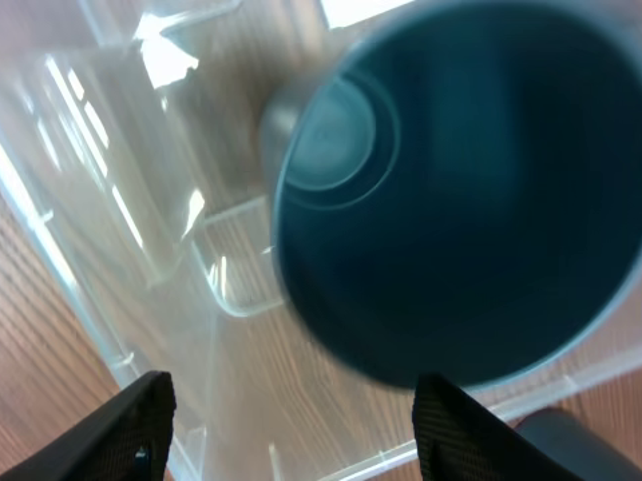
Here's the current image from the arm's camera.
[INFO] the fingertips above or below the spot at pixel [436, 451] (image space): above
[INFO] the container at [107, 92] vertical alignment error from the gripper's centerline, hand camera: up by 4.6 cm
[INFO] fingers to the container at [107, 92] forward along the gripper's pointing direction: 17.3 cm
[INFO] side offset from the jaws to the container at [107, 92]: left by 9.8 cm
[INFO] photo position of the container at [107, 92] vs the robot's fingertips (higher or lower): higher
